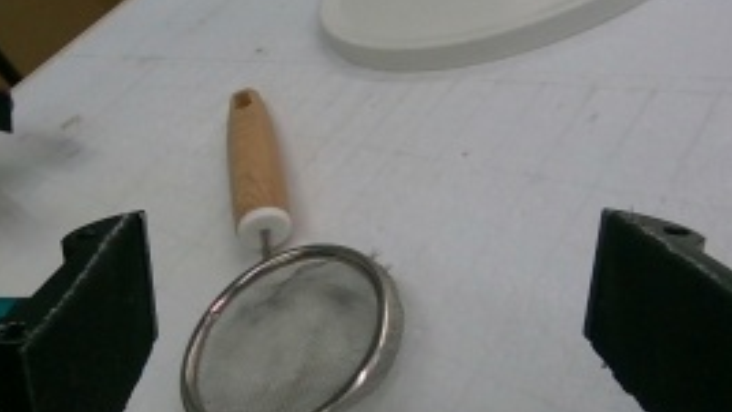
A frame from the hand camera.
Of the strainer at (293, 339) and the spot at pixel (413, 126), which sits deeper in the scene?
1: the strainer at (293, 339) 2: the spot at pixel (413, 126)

2

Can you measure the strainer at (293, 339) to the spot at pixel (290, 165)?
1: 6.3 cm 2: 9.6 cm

2

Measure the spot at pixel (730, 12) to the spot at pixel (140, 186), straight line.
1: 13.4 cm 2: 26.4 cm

2

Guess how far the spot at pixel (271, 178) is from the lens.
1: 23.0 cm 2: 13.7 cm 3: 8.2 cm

1

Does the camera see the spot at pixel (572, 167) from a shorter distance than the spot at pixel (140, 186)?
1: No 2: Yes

2

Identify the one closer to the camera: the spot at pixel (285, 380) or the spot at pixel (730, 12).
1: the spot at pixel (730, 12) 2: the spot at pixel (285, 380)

2

